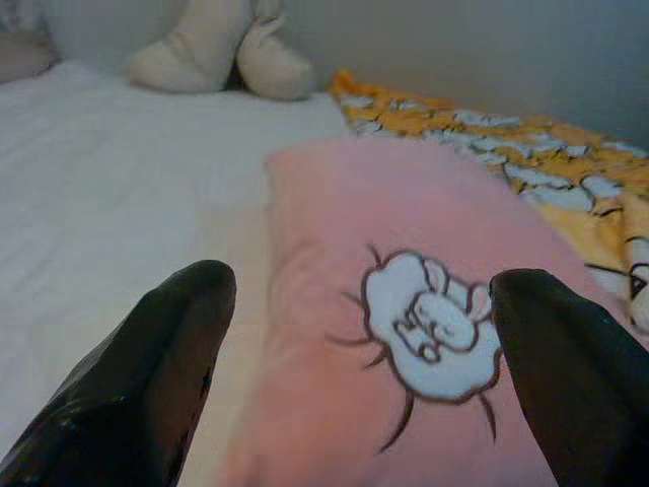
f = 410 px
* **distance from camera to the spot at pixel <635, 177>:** 85 cm.
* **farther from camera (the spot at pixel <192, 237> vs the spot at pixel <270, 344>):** The spot at pixel <192, 237>.
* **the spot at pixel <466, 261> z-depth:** 26 cm.
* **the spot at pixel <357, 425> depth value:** 19 cm.
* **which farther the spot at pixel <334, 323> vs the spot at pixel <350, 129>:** The spot at pixel <350, 129>.
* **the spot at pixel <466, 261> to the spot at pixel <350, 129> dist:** 73 cm.
